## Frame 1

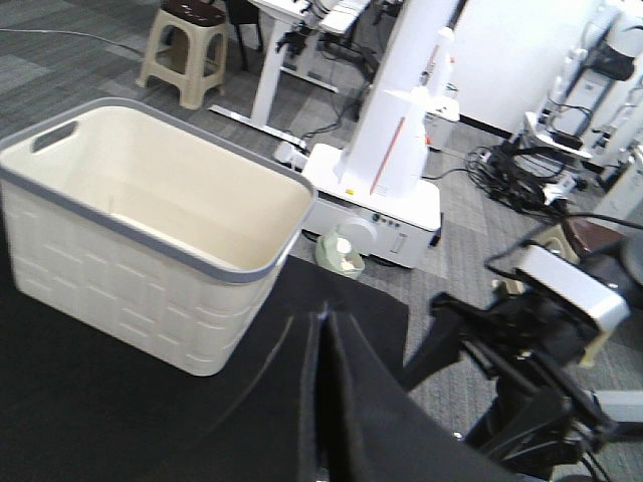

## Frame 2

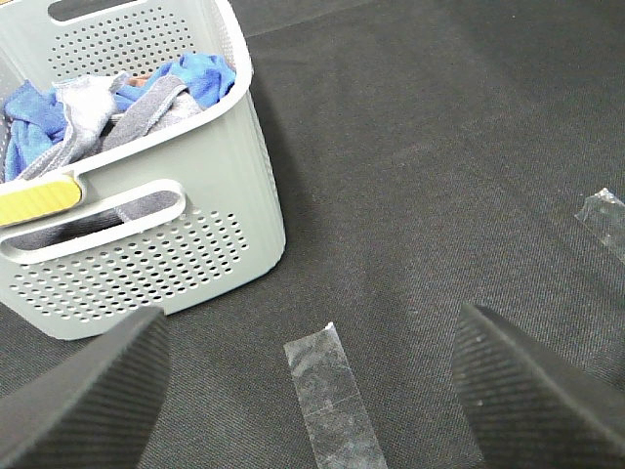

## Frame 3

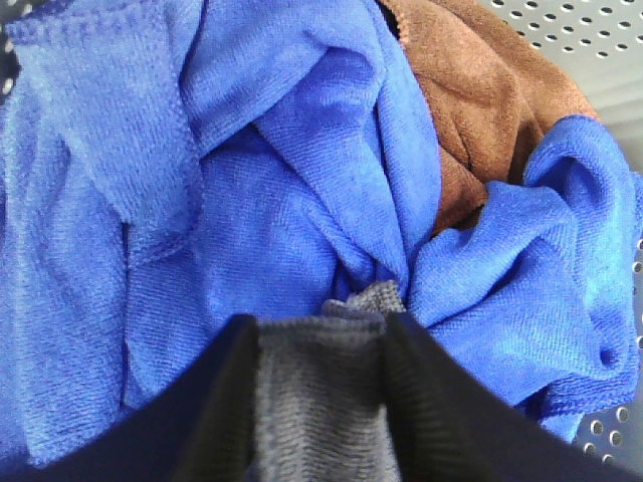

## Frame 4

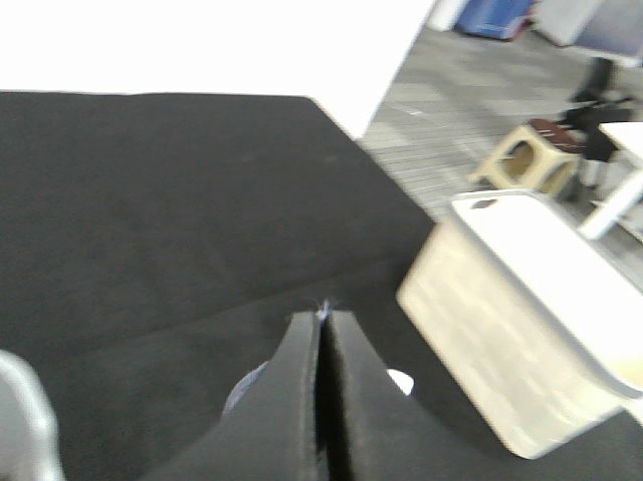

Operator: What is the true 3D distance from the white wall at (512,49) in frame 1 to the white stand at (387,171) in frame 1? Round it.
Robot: 2.1 m.
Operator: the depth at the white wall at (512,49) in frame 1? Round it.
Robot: 3.5 m.
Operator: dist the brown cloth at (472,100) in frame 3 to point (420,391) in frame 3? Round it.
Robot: 0.2 m.
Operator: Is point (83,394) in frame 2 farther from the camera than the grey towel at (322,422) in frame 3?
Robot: No.
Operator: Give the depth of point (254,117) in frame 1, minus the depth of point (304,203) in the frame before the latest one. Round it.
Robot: 2.6 m.
